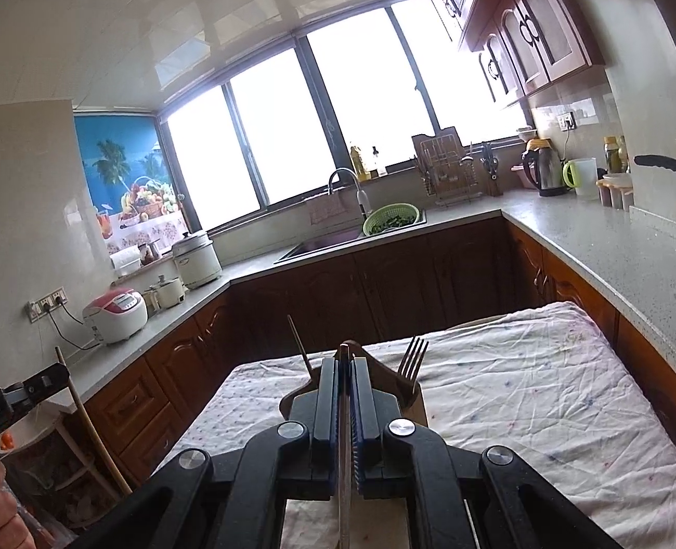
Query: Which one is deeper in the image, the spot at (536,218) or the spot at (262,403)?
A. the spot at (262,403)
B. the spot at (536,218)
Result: B
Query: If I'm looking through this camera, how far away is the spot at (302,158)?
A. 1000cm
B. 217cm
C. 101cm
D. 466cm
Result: B
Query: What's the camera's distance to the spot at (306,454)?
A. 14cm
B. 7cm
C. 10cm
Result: B
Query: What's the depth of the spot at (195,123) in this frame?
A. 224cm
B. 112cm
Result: A
